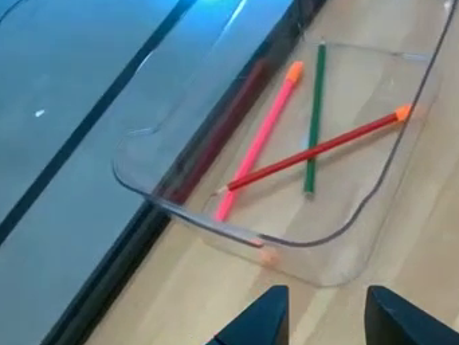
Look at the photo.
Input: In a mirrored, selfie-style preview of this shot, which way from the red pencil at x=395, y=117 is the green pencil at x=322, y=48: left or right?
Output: right
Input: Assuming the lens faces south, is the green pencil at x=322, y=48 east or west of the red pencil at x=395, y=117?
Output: east
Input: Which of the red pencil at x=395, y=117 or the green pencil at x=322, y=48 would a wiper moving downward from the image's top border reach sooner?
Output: the green pencil
